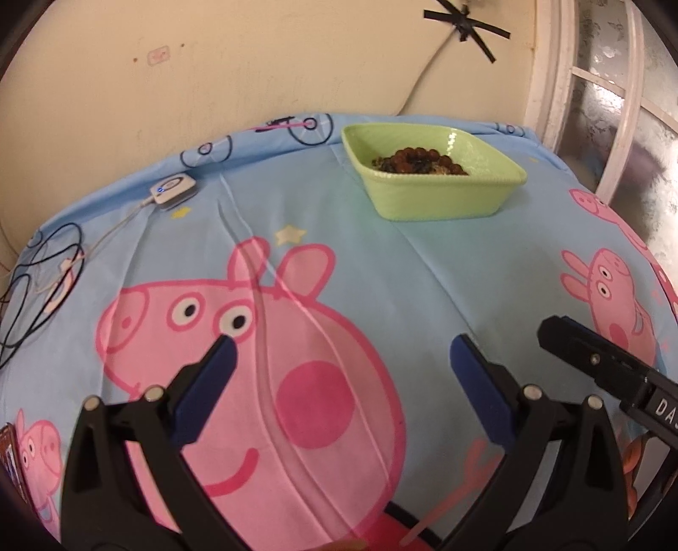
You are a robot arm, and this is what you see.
What's farther from the viewpoint: the surface at (454, 432) or the surface at (317, 210)?
The surface at (317, 210) is the farther one.
Tell me how far into the scene the surface at (473, 157) sits, measured from the camera.
It's roughly 11.2 in from the lens.
Where along the depth axis is the surface at (511, 273), counting from the camera?
I'd estimate 7.3 in.
Can you tell how far the surface at (391, 248) is from the camera?
Around 8.2 in.
If you measured from the camera, how much farther would the surface at (490, 113) be than the surface at (387, 491)?
Looks like 13.7 in.
